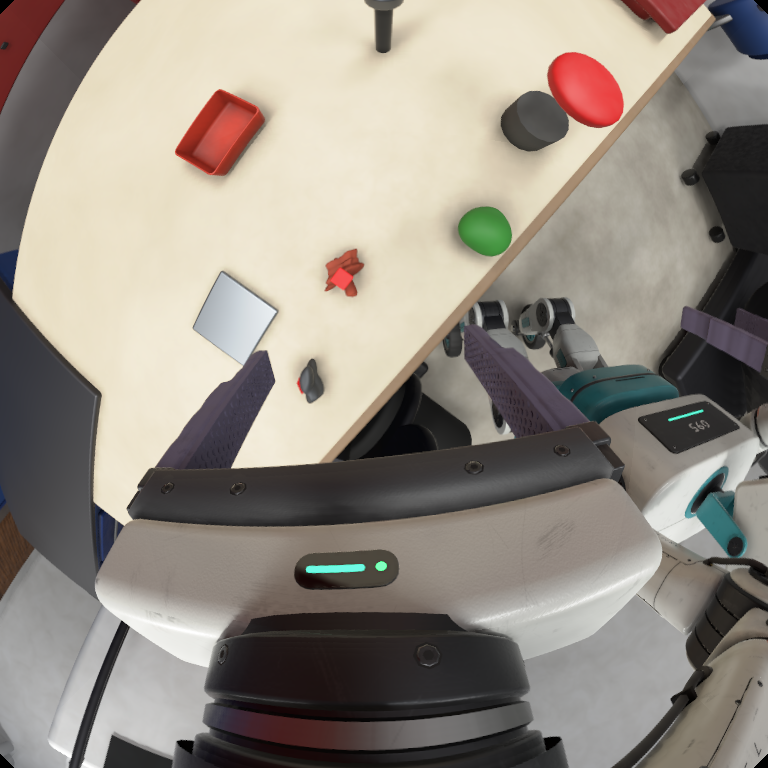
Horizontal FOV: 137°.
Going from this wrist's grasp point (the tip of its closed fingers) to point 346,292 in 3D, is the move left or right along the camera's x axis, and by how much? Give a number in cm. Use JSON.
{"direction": "left", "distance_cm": 4.5}

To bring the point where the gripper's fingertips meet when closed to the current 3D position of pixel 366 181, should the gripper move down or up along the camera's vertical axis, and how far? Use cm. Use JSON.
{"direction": "up", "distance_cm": 29.4}

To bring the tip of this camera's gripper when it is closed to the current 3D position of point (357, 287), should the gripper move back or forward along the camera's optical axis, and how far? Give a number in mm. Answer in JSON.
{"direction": "forward", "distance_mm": 298}

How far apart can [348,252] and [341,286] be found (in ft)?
0.193

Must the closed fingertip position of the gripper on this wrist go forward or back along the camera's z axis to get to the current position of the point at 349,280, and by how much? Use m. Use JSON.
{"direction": "forward", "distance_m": 0.246}

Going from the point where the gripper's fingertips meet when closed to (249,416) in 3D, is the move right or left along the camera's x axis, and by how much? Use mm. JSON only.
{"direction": "left", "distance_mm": 61}

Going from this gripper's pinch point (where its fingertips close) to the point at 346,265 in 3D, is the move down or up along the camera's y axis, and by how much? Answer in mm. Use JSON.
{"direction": "up", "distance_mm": 159}

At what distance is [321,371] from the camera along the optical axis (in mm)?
568

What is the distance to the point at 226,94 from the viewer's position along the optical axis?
0.314 m

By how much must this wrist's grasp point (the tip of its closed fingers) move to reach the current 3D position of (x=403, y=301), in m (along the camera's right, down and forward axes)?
(0.043, -0.116, 0.309)

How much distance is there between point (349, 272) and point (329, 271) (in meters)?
0.032

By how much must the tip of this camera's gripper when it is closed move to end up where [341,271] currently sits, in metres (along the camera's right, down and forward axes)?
(-0.050, -0.144, 0.239)

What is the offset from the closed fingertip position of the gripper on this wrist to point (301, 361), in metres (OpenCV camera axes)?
(-0.136, -0.020, 0.352)

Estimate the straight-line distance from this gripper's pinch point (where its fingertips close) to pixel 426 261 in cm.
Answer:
34.0

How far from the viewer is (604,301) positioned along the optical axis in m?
1.381

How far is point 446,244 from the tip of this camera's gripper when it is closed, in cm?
35.4

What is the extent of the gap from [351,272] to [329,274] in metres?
0.034

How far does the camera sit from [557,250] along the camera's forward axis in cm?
128.3

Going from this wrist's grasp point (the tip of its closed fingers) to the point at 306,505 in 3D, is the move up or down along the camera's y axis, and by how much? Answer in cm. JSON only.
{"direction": "down", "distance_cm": 4.7}

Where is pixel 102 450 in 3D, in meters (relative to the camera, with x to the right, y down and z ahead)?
(-0.814, 0.192, 0.664)
